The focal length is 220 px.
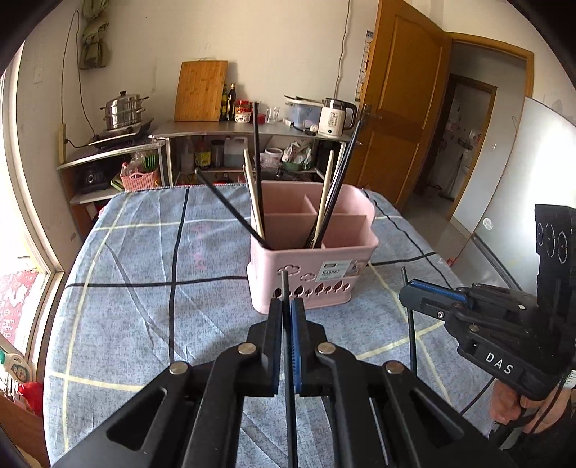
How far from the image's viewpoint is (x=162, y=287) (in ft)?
0.928

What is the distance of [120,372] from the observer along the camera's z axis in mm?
176

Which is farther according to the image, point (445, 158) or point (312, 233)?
point (445, 158)

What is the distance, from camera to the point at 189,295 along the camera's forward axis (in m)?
0.281

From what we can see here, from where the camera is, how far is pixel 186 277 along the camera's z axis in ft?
1.000

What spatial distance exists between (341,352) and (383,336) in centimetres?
24.5

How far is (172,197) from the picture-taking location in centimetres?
46.3

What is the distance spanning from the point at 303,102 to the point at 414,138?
952 mm

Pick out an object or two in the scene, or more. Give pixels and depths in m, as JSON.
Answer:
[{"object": "pink basket", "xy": [313, 274], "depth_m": 0.259}, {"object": "steamer pot", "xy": [123, 111], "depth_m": 0.793}, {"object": "black chopstick", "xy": [285, 288], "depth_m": 0.146}, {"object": "blue checked tablecloth", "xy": [122, 288], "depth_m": 0.265}]

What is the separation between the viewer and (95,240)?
32.2 centimetres

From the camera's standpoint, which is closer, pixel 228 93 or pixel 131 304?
pixel 131 304

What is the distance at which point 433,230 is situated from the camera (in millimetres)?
2071

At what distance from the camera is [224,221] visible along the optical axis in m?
0.420

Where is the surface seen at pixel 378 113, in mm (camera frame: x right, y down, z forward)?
(635, -902, 1201)

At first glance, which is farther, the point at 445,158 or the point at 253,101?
the point at 445,158

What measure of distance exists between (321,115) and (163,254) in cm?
121.0

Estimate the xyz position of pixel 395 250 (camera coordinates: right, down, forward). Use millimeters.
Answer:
(236, 7, 430)

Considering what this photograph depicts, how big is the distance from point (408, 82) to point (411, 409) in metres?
1.785
